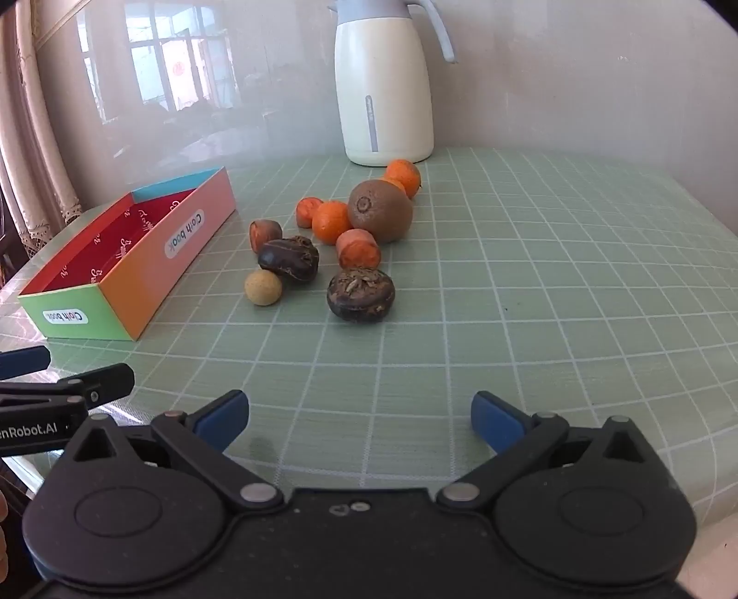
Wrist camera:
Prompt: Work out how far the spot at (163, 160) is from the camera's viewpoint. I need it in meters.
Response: about 0.583 m

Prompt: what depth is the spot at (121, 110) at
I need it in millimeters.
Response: about 506 mm

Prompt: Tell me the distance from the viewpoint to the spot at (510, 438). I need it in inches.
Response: about 3.7 in

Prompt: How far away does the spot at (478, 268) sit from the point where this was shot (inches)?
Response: about 9.5 in

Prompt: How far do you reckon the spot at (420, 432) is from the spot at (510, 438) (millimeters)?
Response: about 61 mm

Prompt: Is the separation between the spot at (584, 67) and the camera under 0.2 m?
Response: no

